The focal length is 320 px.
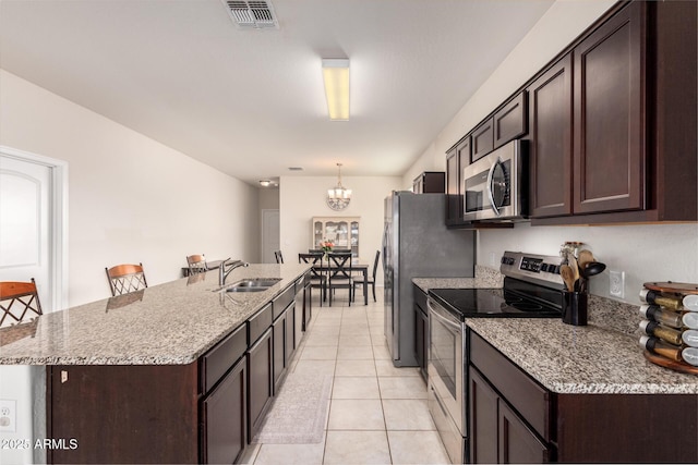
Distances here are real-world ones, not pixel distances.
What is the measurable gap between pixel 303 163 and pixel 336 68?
382 centimetres

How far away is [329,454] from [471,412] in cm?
90

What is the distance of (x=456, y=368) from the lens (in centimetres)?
172

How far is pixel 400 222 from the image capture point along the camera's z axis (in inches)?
122

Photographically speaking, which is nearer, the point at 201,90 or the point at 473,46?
the point at 473,46

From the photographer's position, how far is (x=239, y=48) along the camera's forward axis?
7.52ft

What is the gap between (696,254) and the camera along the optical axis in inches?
44.1

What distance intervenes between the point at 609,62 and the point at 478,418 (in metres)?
1.54

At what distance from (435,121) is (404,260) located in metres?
1.83

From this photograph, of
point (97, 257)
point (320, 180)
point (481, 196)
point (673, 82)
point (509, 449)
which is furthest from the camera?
point (320, 180)

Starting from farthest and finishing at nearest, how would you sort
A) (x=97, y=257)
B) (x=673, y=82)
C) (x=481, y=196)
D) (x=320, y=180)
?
(x=320, y=180), (x=97, y=257), (x=481, y=196), (x=673, y=82)

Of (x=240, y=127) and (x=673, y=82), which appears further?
(x=240, y=127)

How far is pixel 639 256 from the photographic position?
1.33m

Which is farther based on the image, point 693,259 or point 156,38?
point 156,38

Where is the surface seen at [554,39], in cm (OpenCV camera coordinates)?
(120, -113, 188)

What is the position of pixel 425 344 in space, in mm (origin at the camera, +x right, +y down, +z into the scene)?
(642, 938, 2680)

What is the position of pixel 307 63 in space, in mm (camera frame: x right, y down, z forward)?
(-329, -1325, 2514)

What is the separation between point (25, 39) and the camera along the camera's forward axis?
2186 millimetres

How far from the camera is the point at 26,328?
1472 millimetres

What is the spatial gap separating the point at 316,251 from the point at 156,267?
3.14 m

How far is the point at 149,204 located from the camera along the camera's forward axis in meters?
4.59

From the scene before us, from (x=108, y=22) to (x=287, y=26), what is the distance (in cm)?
111

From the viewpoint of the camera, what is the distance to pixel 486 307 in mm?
1799
